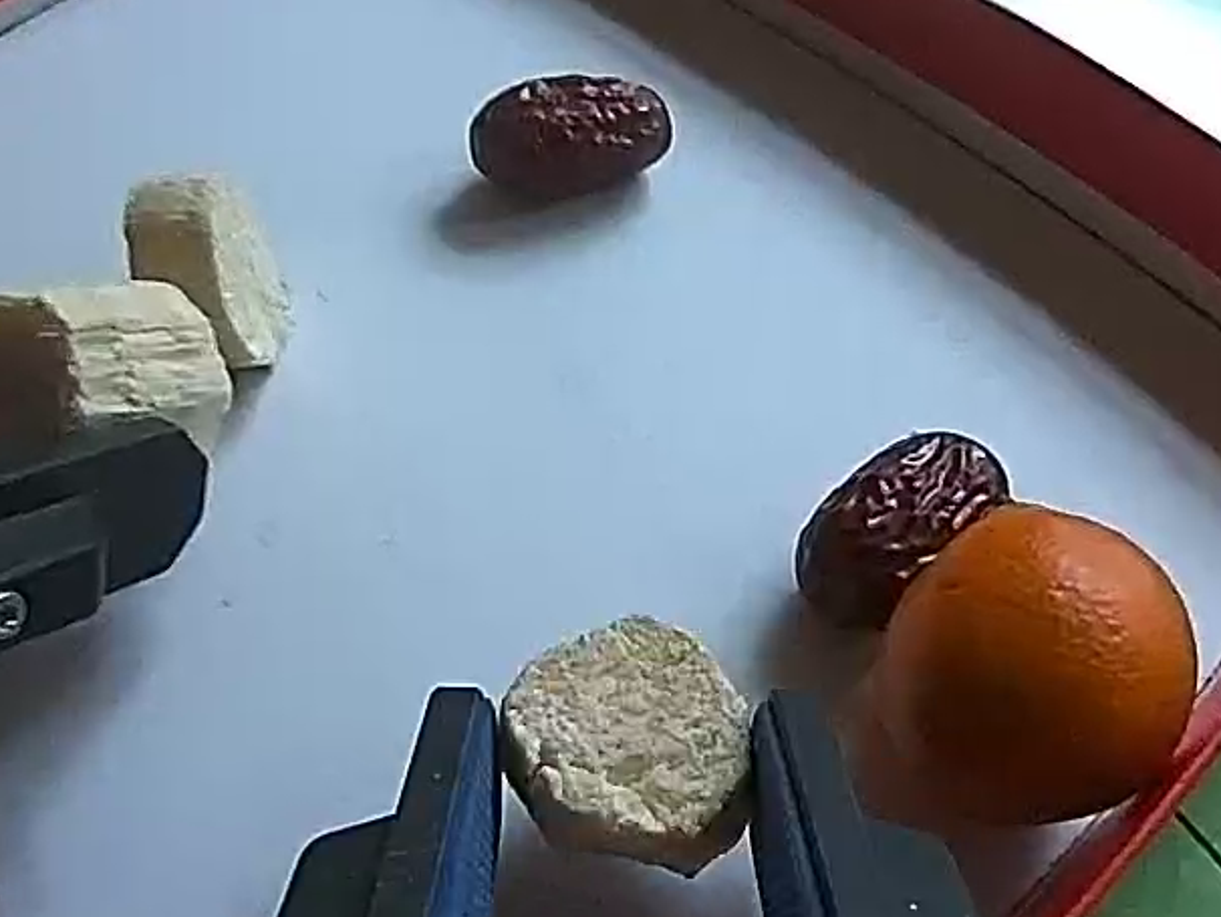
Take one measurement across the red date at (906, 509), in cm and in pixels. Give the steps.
Physical span ≈ 2.9 cm
Endpoints: (808, 609), (975, 439)
Span in pixels = √((975 − 808)² + (609 − 439)²) = 238 px
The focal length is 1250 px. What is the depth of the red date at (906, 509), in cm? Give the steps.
Distance from the camera = focal length × physical span / span in pixels = 1250 × 2.9 / 238 = 15.2 cm
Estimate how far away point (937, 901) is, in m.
0.086
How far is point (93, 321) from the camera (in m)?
0.136
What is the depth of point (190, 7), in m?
0.240
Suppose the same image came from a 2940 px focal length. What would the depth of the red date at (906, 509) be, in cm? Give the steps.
Distance from the camera = focal length × physical span / span in pixels = 2940 × 2.9 / 238 = 35.8 cm
